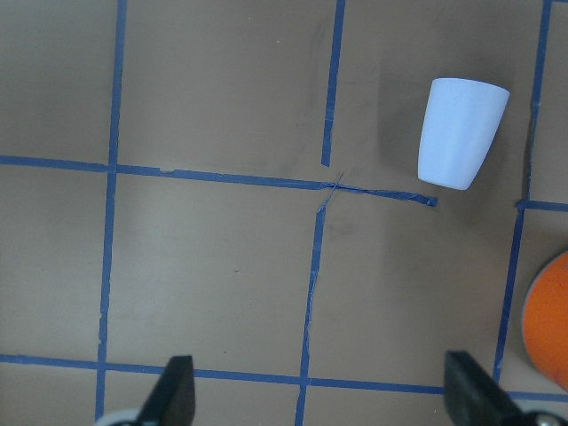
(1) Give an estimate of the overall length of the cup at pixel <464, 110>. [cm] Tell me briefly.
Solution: About 10.7 cm.
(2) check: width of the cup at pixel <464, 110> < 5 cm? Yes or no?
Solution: No.
